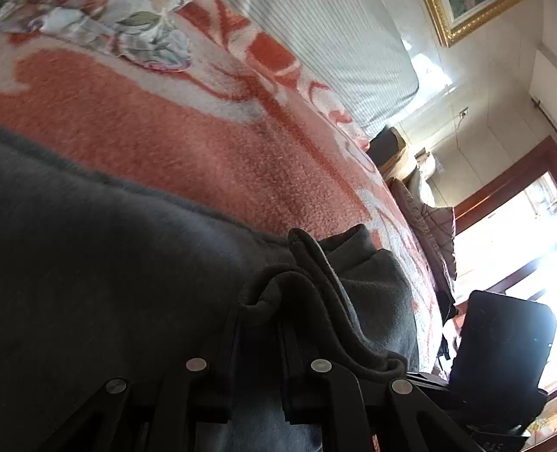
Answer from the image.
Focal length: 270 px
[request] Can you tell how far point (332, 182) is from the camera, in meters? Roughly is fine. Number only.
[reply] 0.38
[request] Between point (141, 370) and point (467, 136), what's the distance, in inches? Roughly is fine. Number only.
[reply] 96
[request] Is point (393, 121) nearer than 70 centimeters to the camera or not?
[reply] no
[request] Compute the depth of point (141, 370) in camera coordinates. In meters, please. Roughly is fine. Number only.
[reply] 0.08
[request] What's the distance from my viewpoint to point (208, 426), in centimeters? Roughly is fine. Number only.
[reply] 9
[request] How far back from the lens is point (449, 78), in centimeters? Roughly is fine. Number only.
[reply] 102
